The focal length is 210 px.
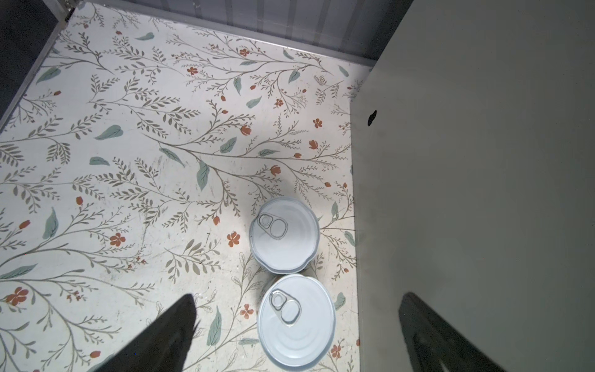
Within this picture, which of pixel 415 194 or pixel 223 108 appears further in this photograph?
pixel 223 108

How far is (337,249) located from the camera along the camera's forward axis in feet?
0.937

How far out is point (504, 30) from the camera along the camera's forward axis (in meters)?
0.130

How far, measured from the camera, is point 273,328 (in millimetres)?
190

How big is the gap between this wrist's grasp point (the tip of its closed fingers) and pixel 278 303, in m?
0.117

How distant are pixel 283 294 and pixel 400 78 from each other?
0.246 m

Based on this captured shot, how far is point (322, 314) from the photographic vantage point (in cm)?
20.0

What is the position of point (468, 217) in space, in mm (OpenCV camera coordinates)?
(114, 20, 140)

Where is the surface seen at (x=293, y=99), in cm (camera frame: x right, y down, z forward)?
(-0.7, -13.5, 35.1)

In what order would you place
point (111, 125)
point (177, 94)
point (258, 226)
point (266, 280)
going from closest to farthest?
point (258, 226)
point (266, 280)
point (111, 125)
point (177, 94)

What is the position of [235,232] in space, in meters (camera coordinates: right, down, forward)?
(-0.080, 0.055, 0.266)

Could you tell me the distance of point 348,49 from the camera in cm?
44.3

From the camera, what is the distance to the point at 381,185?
0.247 meters

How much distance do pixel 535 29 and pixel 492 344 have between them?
6.50 inches

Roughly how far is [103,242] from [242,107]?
9.39 inches

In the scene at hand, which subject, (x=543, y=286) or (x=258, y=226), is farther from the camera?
(x=258, y=226)

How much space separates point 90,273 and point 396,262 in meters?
0.322

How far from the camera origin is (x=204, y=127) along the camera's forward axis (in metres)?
0.303

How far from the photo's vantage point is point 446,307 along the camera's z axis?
0.487 feet

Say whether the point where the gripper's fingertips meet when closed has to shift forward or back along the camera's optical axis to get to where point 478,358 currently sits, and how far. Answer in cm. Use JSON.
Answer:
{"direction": "back", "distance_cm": 3.4}

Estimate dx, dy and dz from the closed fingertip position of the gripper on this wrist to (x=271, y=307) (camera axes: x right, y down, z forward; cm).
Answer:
(-2.4, 5.5, 10.1)

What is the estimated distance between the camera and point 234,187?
28.5 cm

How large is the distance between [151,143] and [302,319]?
27.8 cm

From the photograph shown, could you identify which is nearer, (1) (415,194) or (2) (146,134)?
(1) (415,194)

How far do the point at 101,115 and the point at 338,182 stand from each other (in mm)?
338

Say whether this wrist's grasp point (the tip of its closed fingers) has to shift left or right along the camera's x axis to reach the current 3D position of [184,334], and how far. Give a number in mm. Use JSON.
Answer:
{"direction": "left", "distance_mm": 46}

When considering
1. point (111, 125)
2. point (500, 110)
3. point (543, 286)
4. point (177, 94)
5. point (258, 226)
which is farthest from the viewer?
point (177, 94)
